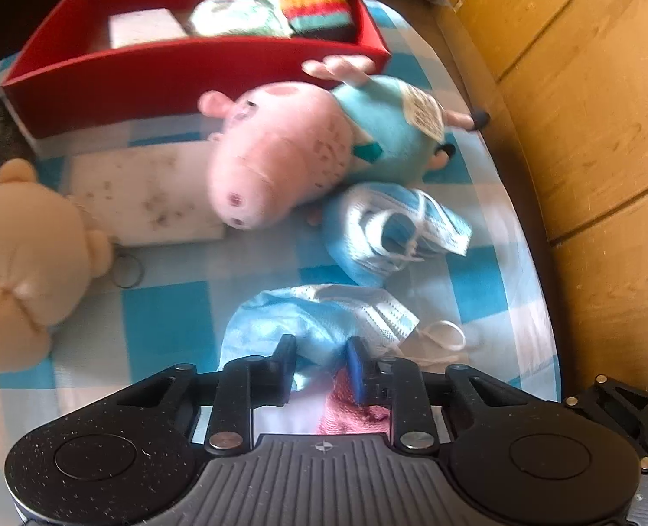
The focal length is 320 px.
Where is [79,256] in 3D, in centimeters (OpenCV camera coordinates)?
(-12.4, -0.4, 13.1)

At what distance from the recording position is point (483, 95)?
669 millimetres

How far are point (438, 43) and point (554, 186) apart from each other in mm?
680

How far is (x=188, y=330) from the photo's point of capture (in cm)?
16.9

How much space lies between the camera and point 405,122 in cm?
16.5

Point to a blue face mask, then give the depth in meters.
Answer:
(319, 319), 0.139 meters

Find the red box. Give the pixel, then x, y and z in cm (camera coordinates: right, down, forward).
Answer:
(185, 81), at (-9.2, -12.2, 17.8)

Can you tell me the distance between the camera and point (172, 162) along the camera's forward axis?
0.540 ft

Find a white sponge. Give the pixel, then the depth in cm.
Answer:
(150, 198), 16.1 cm

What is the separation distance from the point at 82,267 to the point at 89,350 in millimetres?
52

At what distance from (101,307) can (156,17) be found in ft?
0.823

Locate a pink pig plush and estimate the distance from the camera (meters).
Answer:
[306,150], 0.147 meters

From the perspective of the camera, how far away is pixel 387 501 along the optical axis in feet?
0.145

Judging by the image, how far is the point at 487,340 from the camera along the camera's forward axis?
8.60 inches

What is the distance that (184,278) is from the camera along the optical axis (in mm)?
177

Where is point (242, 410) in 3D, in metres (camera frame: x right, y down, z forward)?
(-0.019, 0.035, 0.070)

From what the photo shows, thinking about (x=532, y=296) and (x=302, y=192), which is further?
(x=532, y=296)

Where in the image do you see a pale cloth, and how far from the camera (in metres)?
(237, 16), 0.210 metres

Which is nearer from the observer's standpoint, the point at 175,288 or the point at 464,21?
the point at 175,288

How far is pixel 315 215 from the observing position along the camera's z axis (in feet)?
0.651

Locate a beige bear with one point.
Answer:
(24, 254)

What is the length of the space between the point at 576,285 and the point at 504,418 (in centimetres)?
49.1

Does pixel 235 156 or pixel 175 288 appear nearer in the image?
pixel 235 156
